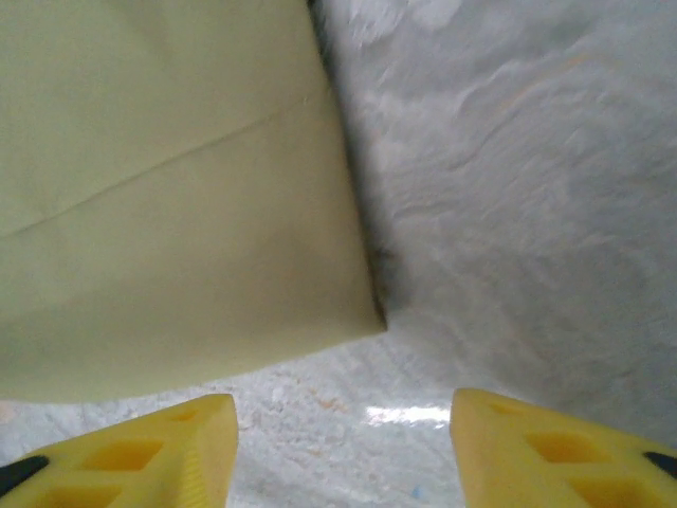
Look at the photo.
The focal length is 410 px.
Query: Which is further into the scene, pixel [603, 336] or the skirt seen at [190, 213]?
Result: the skirt seen at [190, 213]
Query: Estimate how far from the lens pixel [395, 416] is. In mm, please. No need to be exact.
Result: roughly 122 millimetres
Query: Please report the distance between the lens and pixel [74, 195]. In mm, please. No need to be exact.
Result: roughly 207 millimetres
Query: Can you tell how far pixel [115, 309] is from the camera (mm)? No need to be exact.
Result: roughly 202 millimetres
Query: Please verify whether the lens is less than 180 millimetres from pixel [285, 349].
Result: yep
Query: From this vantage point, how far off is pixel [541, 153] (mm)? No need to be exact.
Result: roughly 91 millimetres
